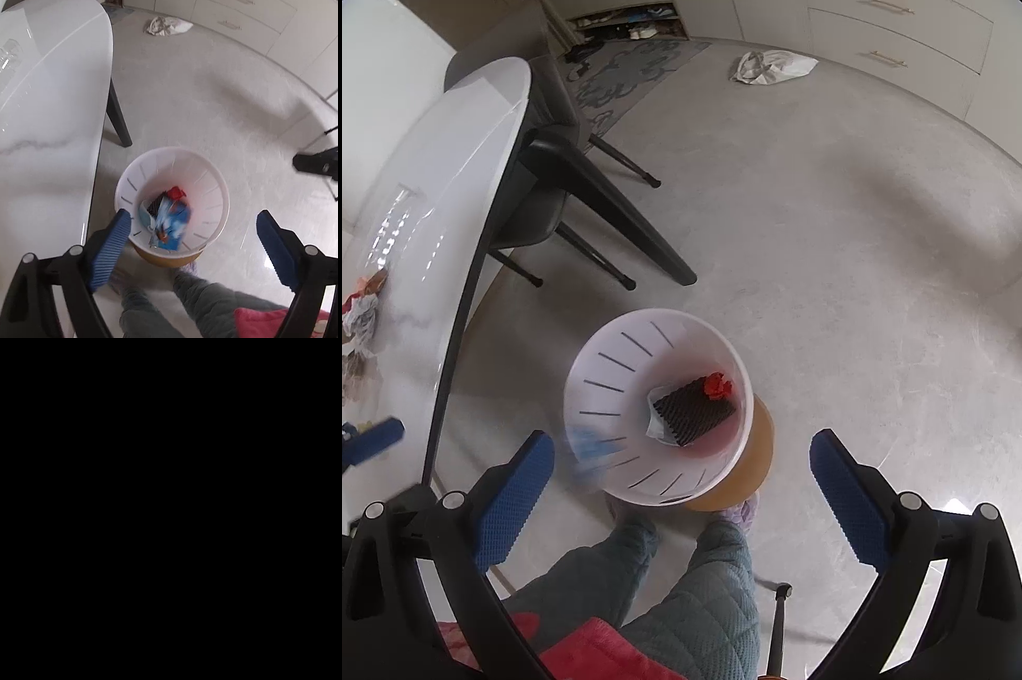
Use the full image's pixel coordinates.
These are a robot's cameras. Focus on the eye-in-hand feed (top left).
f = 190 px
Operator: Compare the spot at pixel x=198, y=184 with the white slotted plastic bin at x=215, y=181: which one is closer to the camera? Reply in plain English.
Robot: Weighing the spot at pixel x=198, y=184 against the white slotted plastic bin at x=215, y=181 for camera distance, the nearer is the white slotted plastic bin at x=215, y=181.
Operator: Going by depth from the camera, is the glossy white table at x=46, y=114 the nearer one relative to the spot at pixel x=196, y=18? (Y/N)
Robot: Y
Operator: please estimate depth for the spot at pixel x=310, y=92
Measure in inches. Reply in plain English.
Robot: From the viewpoint of this photo, the spot at pixel x=310, y=92 is 52.2 inches away.
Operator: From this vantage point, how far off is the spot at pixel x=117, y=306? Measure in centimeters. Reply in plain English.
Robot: The z-distance from the camera to the spot at pixel x=117, y=306 is 71.2 centimeters.
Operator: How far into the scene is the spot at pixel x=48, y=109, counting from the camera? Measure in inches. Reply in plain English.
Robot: The z-distance from the camera to the spot at pixel x=48, y=109 is 7.2 inches.
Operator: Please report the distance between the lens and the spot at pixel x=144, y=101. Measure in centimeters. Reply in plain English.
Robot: The spot at pixel x=144, y=101 sits 106.3 centimeters from the camera.
